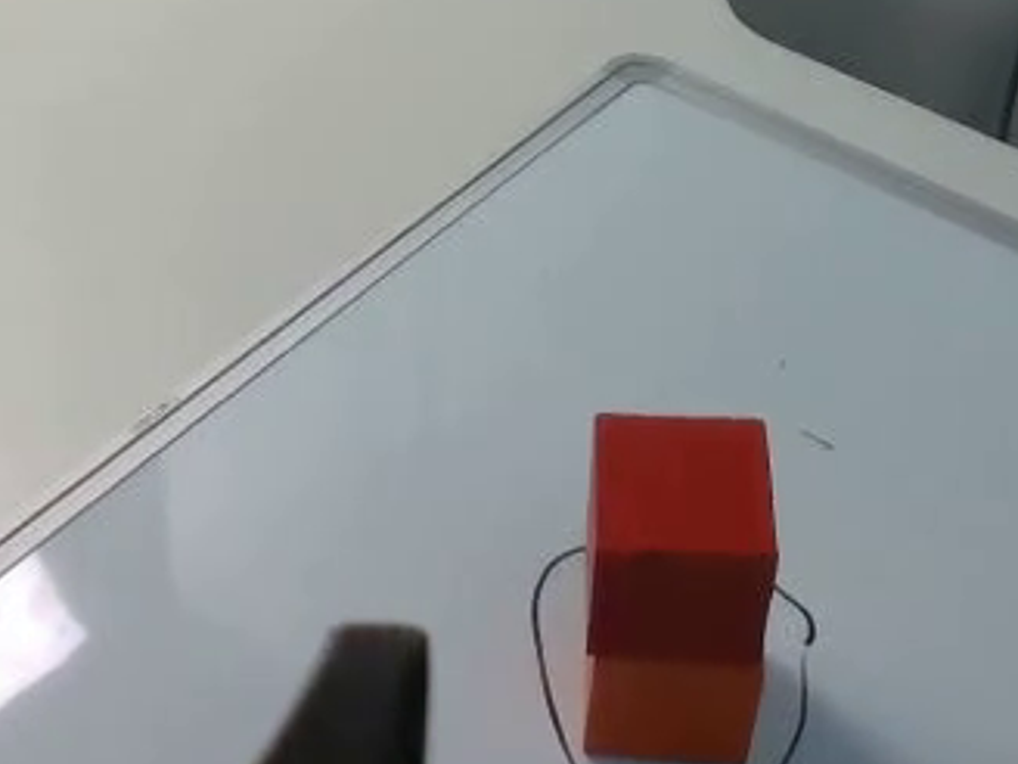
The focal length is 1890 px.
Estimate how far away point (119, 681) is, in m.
0.591
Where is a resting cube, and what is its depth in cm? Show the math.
Position in the image: (684, 526)
Opposite edges: (589, 586), (772, 593)
Apparent size = sqrt((772 - 589)^2 + (593 - 586)^2) = 183 px
True size: about 4.9 cm
Distance from the camera = focal length * true size / apparent size = 1890 * 4.9 / 183 = 50.6 cm
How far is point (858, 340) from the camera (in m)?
0.709
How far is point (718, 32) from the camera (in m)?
0.867
